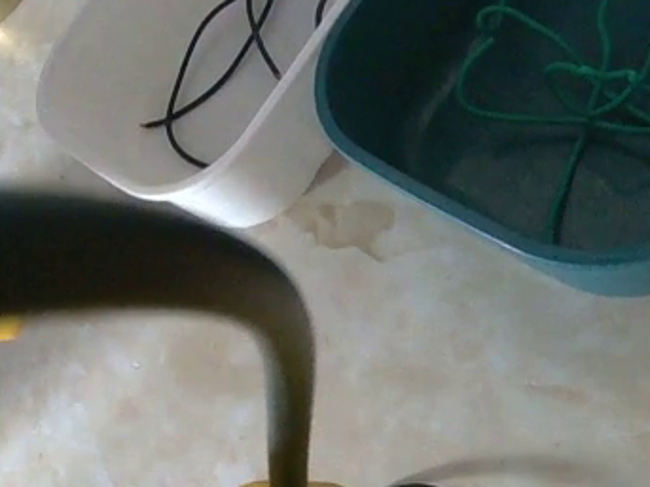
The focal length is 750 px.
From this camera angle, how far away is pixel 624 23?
310 millimetres

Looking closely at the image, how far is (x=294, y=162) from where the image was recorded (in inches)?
12.89

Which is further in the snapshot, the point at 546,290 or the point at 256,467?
the point at 256,467

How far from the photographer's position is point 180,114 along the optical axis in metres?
0.410

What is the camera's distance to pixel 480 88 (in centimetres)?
32.8

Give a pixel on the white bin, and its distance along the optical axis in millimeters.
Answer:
[127,122], 415 millimeters

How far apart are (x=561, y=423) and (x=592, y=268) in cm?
7.5

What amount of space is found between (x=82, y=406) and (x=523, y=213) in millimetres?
230

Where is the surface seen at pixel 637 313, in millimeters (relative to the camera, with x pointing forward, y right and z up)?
(267, 109, -24)

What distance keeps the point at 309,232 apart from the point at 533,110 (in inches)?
4.33

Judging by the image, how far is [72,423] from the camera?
1.195 feet

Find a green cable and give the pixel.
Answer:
(582, 90)

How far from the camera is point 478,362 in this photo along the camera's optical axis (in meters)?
0.285

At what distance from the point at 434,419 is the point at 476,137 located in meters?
0.119

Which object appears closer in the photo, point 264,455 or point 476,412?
point 476,412

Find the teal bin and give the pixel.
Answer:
(523,226)

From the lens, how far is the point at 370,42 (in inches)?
11.94

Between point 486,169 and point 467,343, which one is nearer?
point 467,343

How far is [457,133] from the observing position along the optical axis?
325mm

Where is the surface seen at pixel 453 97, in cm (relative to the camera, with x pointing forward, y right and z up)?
(33.2, 5.6, 6.4)
